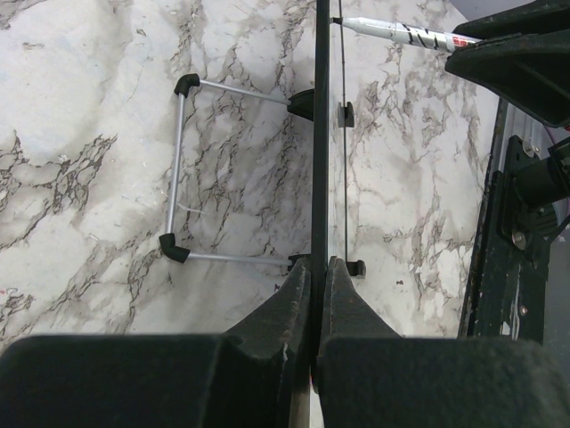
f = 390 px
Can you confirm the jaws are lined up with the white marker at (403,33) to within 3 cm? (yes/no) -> No
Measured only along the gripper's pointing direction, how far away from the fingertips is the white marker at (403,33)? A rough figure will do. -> About 13 cm
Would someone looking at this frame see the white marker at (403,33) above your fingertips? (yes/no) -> Yes
